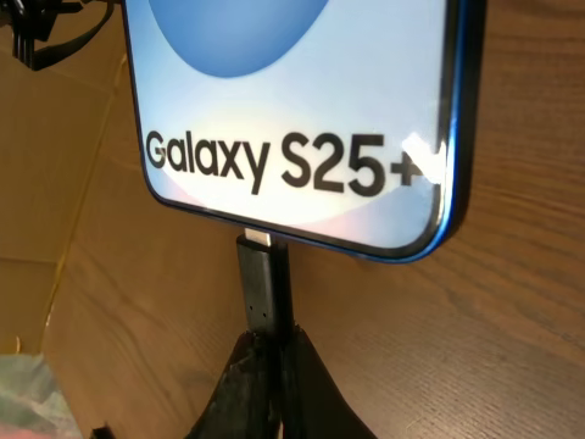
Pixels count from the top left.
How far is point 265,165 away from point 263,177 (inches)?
about 0.1 inches
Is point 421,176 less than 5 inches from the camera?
yes
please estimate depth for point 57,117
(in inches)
about 28.9 inches
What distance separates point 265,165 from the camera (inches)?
about 2.7 inches
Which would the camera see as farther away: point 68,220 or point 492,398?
point 68,220
